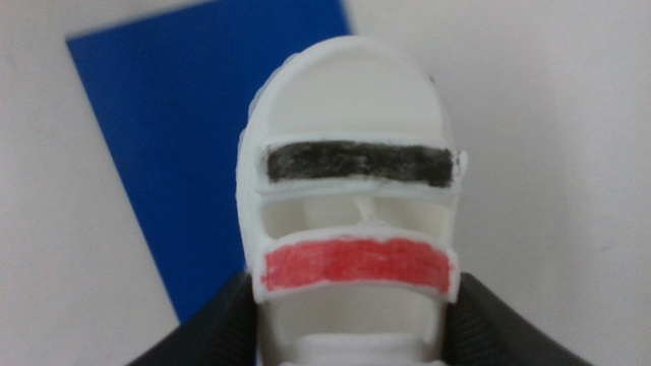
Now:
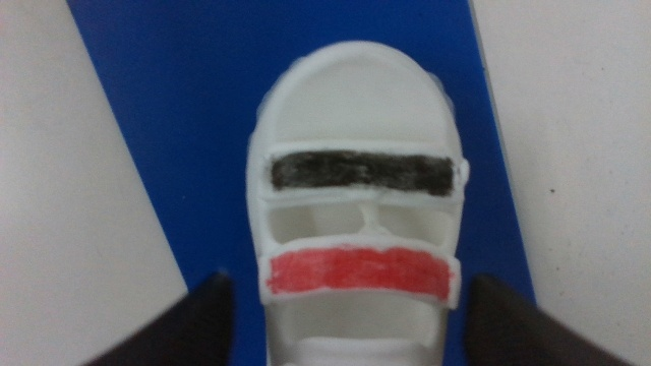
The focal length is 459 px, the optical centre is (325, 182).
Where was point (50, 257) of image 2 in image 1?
[44, 237]
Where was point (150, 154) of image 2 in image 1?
[129, 155]
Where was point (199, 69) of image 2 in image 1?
[170, 92]
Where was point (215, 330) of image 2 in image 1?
on the gripper
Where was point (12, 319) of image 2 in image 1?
[9, 288]
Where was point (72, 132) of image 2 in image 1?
[67, 138]
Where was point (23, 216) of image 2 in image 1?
[23, 203]
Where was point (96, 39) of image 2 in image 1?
[89, 67]
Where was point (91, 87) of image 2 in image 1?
[83, 103]
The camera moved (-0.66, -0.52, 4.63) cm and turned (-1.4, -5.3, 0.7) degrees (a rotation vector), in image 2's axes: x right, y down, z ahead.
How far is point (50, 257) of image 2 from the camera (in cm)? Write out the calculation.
Match in image 1: (44, 237)
Lens distortion: small
With the camera's turn undone = (44, 237) rotated by (1.4, 5.3, -0.7) degrees = (101, 226)
Shift in x = 101 - 50 = 51 px
Pixels from centre = 101 - 325 = -224 px
Depth = (focal length · move right - pixels from centre · move ahead) / shift = (459 · (-0.66) - (-224) · 4.63) / 51 = (-302.94 - (-1037.12)) / 51 = 734.18 / 51 = 14.4 cm
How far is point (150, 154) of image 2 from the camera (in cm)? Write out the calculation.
Match in image 1: (129, 155)
Lens distortion: small
With the camera's turn undone = (129, 155) rotated by (1.4, 5.3, -0.7) degrees = (177, 147)
Shift in x = 177 - 150 = 27 px
Pixels from centre = 177 - 325 = -148 px
Depth = (focal length · move right - pixels from centre · move ahead) / shift = (459 · (-0.66) - (-148) · 4.63) / 27 = (-302.94 - (-685.24)) / 27 = 382.3 / 27 = 14.2 cm
